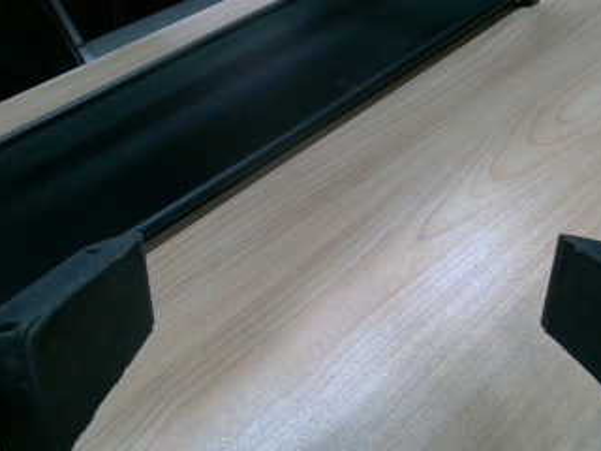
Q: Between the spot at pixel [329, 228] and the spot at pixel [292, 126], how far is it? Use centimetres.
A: 10.2
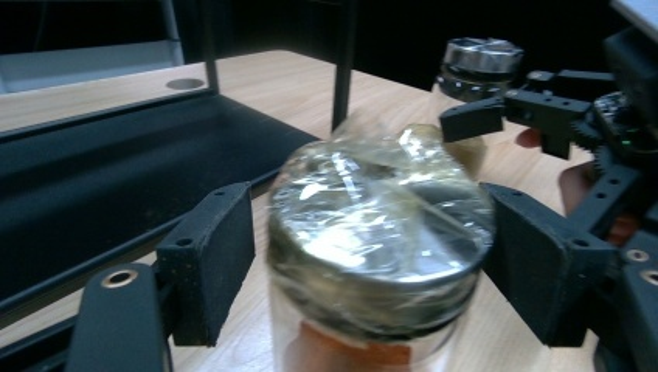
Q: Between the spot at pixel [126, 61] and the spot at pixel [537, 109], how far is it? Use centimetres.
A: 153.7
